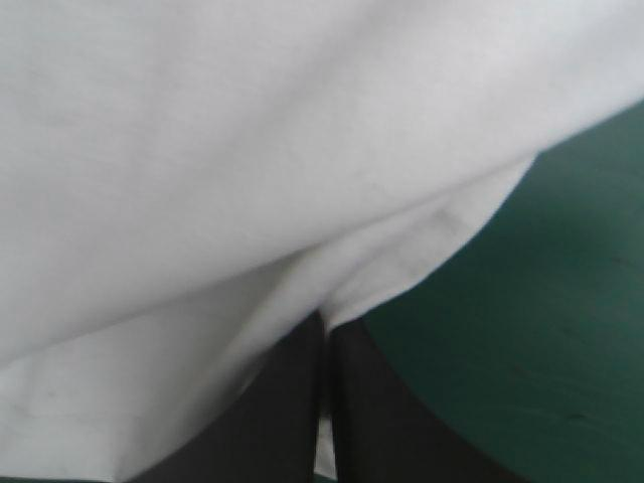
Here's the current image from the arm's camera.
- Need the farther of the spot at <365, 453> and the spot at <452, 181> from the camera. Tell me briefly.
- The spot at <452, 181>, by depth.
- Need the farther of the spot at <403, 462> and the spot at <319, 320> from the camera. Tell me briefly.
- The spot at <319, 320>, by depth.
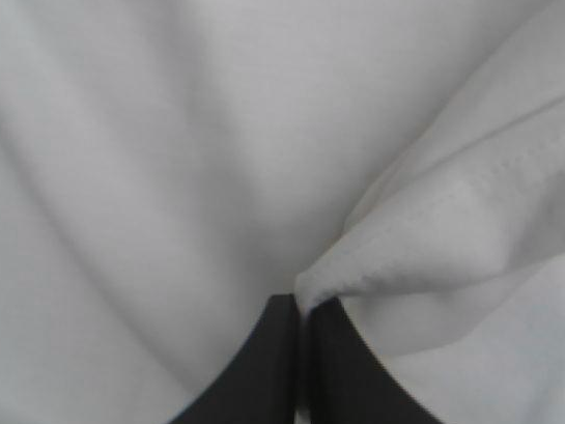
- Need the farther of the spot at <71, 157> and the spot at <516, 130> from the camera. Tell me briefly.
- The spot at <71, 157>, by depth.
